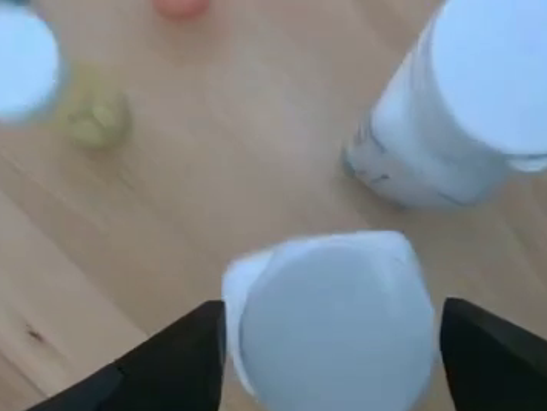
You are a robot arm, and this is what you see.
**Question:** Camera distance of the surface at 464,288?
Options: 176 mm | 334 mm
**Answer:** 176 mm

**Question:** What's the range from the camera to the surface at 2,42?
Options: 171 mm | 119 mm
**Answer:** 119 mm

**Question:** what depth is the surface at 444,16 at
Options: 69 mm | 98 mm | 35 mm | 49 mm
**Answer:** 98 mm

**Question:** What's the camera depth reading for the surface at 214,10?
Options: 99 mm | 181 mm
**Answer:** 181 mm

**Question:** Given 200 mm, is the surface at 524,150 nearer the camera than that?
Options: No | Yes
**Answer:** Yes

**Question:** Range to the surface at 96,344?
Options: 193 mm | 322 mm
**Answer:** 322 mm

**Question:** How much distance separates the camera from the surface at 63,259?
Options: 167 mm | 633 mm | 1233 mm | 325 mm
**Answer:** 325 mm

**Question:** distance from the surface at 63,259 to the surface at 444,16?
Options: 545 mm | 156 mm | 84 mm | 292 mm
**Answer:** 292 mm

